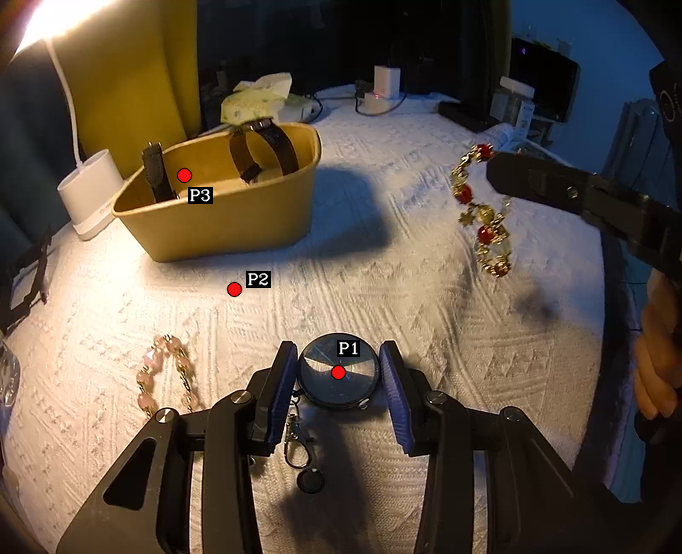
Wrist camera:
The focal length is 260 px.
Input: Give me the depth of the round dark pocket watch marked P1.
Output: 4.5 in
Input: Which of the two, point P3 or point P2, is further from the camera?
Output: Point P3
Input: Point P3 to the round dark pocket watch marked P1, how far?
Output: 9.4 in
